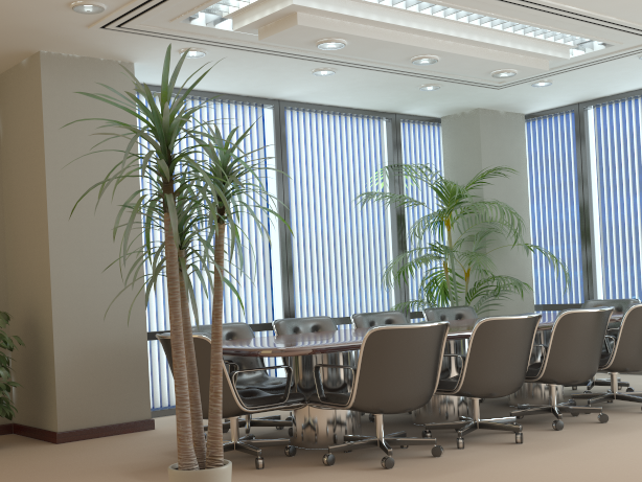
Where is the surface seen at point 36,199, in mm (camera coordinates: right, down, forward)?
(-2246, -326, 7410)

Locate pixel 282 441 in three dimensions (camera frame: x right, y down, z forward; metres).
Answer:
(-0.25, 1.31, 6.00)

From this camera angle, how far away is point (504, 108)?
10.5 m

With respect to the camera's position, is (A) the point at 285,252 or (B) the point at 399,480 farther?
(A) the point at 285,252

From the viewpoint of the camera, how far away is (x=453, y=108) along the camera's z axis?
33.9 feet

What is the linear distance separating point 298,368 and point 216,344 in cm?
266

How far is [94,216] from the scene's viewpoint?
747 centimetres

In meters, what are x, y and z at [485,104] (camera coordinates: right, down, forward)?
(1.82, -1.51, 10.18)

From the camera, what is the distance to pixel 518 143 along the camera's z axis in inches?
424

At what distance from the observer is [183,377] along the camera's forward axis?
142 inches

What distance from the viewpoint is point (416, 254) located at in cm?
1067

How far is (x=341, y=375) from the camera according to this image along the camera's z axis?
6.28 meters

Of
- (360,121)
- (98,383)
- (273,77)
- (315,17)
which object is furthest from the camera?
(360,121)

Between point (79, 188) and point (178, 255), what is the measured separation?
12.7 ft

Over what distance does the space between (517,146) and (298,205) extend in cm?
284

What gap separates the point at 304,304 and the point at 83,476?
165 inches

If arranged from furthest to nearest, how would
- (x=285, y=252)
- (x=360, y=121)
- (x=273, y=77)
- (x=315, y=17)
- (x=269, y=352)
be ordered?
(x=360, y=121), (x=285, y=252), (x=273, y=77), (x=315, y=17), (x=269, y=352)

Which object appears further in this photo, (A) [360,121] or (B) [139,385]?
(A) [360,121]

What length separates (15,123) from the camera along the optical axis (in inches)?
305

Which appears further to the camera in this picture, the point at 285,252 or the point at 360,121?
the point at 360,121

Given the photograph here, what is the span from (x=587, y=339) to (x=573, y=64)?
3054 mm

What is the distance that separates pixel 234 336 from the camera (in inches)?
288

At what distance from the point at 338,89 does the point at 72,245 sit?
3.17m
